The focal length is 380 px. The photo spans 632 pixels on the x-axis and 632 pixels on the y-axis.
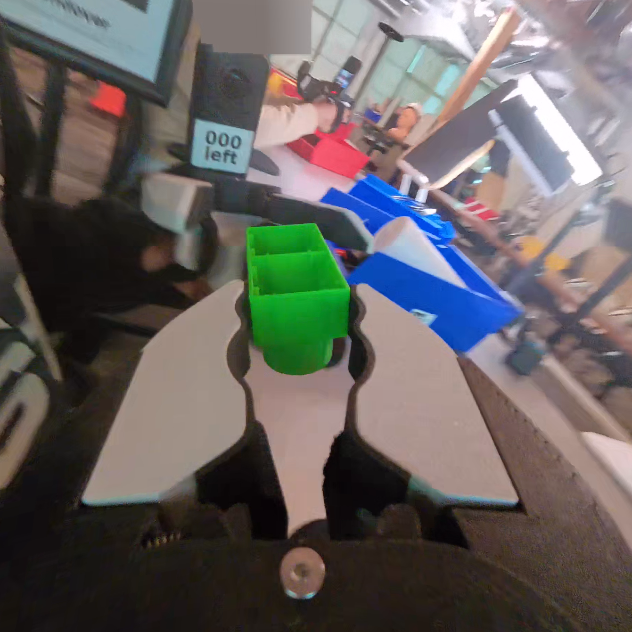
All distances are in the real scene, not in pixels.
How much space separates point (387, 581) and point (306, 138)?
4.992ft

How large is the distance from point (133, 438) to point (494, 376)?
62.8cm

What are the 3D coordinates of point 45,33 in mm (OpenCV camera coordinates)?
(-301, -314, 404)

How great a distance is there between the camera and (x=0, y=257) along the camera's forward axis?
0.195 meters

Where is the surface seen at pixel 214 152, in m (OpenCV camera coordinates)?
(-0.070, -0.111, 0.253)

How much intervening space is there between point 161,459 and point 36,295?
11.01 inches

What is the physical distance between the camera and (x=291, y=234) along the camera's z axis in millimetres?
164

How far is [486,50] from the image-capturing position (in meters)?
4.845

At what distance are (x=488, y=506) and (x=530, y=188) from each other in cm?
457.6

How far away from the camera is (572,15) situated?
14.390ft

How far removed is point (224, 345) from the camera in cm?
9.5

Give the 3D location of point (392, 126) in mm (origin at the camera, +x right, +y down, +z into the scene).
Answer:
(803, -2052, 4089)

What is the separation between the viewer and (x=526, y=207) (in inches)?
151.33

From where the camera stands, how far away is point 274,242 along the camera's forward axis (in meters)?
0.165

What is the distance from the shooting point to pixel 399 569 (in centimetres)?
5.1

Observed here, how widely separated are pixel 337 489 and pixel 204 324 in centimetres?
21.8

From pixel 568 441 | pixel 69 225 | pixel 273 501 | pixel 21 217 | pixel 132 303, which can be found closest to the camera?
pixel 273 501

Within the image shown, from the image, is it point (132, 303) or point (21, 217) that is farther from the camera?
point (132, 303)

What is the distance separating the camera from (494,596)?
0.049 metres

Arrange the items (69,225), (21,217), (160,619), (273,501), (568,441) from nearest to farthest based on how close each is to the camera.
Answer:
1. (160,619)
2. (273,501)
3. (21,217)
4. (69,225)
5. (568,441)

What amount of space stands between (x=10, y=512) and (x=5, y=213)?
0.942 ft

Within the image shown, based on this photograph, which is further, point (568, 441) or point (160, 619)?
point (568, 441)

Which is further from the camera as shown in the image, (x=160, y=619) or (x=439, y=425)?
(x=439, y=425)
